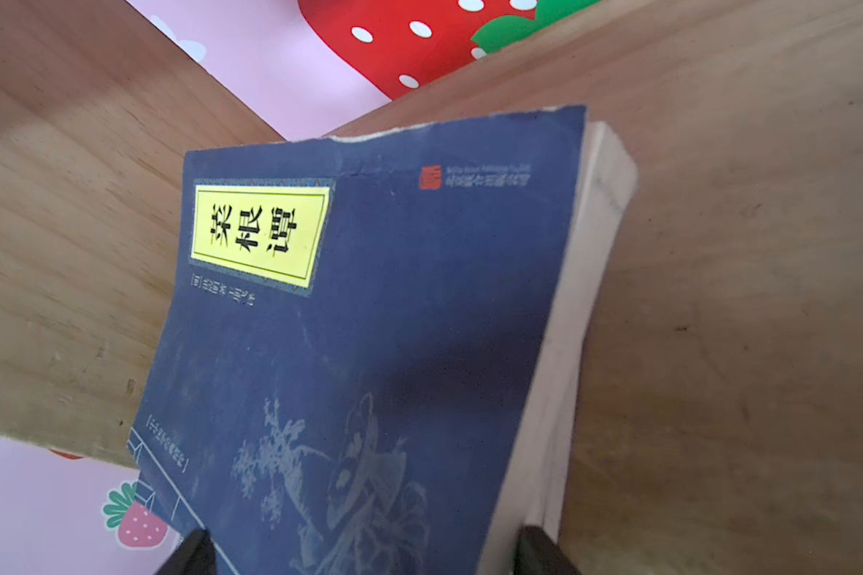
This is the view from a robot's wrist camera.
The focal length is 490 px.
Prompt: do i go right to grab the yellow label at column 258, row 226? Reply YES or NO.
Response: NO

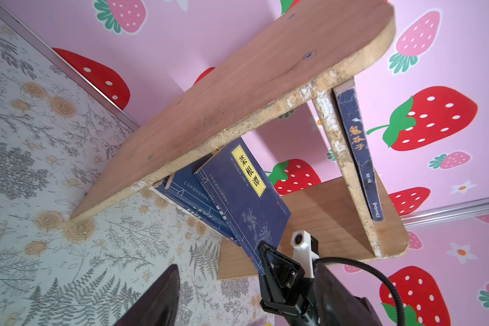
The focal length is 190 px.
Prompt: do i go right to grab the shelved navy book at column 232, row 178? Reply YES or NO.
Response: NO

